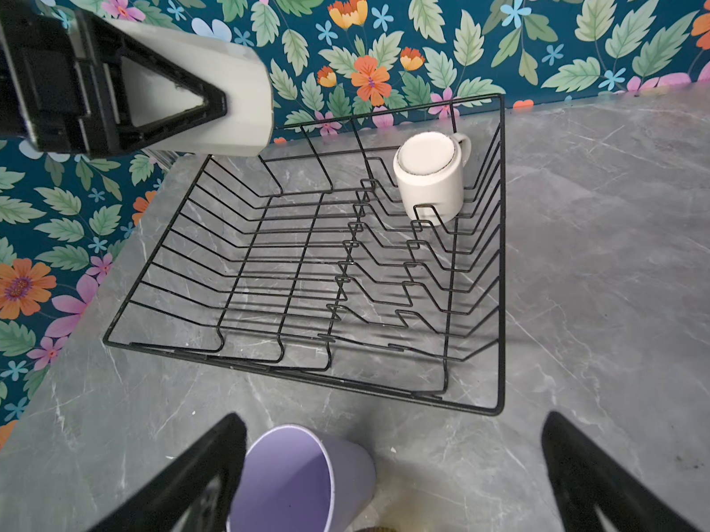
Input: Horizontal and vertical move so the jaws point at the white mug? Use centimeters.
Output: Right by 5.2 centimeters; up by 3.0 centimeters
Input: how much to move the arm left or right and up or down so it lines up with the lilac tumbler
Use centimeters.
Output: Left by 7.7 centimeters; down by 23.2 centimeters
Input: how far r the fingers from the rack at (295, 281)
Use centimeters.
Output: 39.2 centimeters
Input: In this wrist-cam shot, is the handle at (460, 137) on the left or the right side of the fingers?
Output: Right
